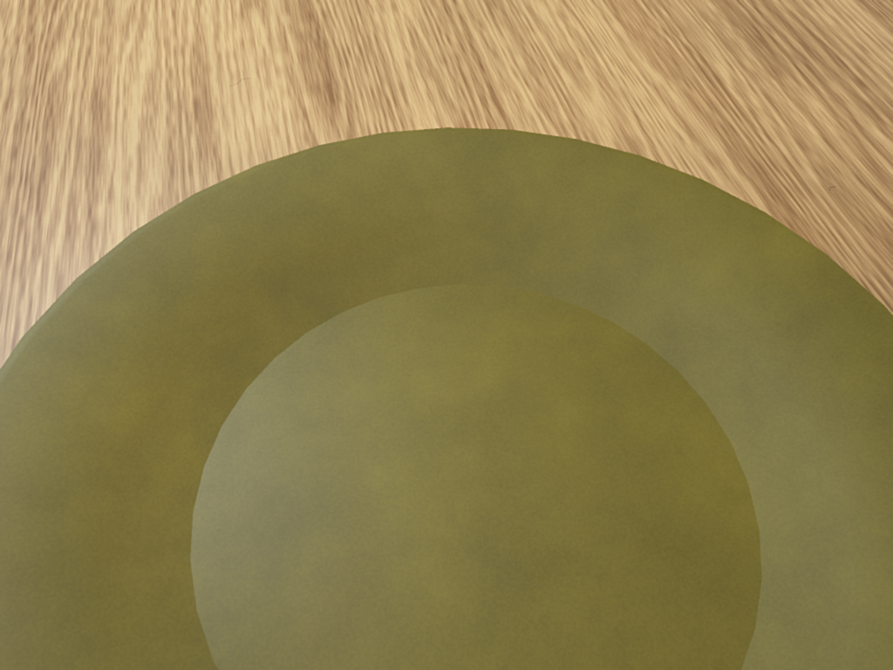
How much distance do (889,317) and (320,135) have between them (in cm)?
21.1

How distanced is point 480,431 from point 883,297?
15.1cm

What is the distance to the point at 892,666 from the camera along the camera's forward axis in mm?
166

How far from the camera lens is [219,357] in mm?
219

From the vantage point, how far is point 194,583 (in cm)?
18.3

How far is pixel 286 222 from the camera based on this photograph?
9.50 inches

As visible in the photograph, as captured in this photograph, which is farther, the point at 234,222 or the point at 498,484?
the point at 234,222

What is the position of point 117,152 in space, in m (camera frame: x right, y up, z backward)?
(-0.129, 0.072, -0.285)

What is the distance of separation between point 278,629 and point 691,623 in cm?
10.1

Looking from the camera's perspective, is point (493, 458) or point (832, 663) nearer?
point (832, 663)

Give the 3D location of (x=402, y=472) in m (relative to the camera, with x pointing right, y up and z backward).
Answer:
(-0.012, -0.038, -0.202)

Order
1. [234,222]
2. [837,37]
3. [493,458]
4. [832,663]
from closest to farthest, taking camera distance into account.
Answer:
[832,663] → [493,458] → [234,222] → [837,37]

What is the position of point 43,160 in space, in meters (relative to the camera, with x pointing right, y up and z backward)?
(-0.156, 0.068, -0.281)

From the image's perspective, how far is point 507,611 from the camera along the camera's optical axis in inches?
7.11

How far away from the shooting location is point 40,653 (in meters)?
0.162

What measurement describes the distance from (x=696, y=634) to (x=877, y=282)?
14.8 centimetres

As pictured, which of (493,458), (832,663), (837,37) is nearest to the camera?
(832,663)

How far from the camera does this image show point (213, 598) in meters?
0.181

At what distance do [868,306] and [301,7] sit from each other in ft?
0.915

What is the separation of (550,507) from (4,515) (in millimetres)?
137

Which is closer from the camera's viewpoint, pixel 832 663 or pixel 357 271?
pixel 832 663

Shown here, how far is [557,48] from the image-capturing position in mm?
333

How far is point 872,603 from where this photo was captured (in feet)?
0.578
